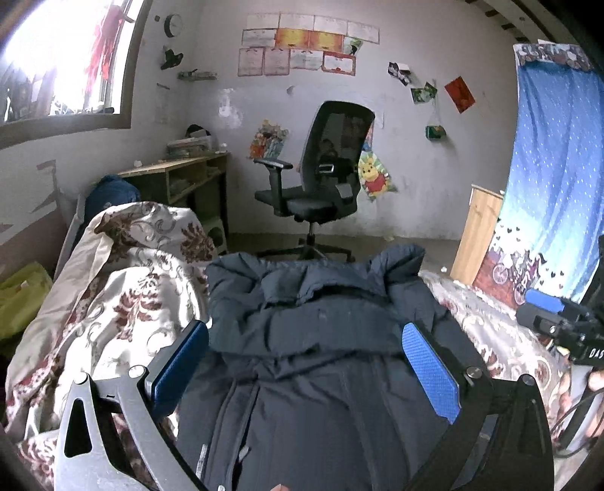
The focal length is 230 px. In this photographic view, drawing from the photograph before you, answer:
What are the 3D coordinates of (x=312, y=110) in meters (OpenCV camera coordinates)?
(0.073, -1.145, 1.589)

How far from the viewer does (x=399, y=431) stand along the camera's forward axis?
0.213 m

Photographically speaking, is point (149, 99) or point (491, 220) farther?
point (491, 220)

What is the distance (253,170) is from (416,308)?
1687 millimetres

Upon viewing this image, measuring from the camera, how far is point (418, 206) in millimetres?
2013

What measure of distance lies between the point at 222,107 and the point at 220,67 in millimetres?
372

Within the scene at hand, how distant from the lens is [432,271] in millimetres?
1601

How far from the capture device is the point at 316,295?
1.428 ft

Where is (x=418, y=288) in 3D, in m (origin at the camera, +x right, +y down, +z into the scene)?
(0.263, 0.079, 0.478)

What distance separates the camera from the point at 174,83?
1.114 m

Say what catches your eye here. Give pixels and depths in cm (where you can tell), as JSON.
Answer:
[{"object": "blue curtain", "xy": [551, 181]}, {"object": "dark navy puffer jacket", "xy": [325, 340], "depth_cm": 32.4}, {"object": "wooden desk", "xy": [181, 178], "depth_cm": 92.2}, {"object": "black office chair", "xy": [325, 181], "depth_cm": 104.7}, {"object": "wooden board", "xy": [476, 234], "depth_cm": 123.8}, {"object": "floral cover", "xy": [125, 295], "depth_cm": 40.7}]

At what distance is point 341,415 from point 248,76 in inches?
80.55

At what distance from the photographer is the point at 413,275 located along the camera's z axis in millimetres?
528

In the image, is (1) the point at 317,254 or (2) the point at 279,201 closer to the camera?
(2) the point at 279,201

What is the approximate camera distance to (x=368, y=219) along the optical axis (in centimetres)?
204.4

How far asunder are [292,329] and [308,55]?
199.3cm

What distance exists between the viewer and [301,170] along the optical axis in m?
0.976

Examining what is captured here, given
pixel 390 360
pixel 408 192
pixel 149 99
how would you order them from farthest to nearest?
pixel 408 192 > pixel 149 99 > pixel 390 360
